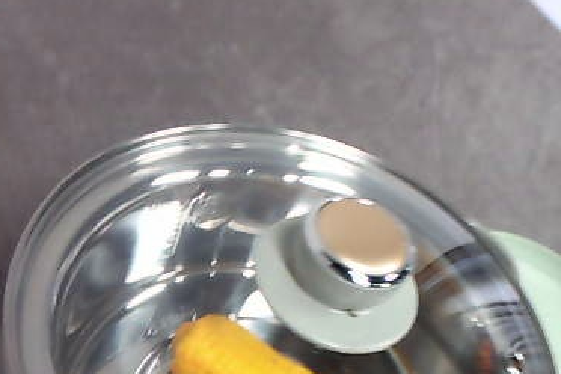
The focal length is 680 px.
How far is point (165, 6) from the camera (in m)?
0.640
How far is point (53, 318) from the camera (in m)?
0.268
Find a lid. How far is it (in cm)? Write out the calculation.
Pixel: (190, 222)
Edge pixels: (5, 358), (522, 297)
Size in the image = √((522 − 5)² + (358 − 297)²) = 521 px
Physical size ≈ 24.1 cm
Depth = focal length × physical size ÷ size in the image = 680 × 24.1 ÷ 521 = 31.5 cm
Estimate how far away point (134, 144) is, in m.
0.318
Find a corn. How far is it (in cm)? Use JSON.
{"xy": [223, 365], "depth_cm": 33.1}
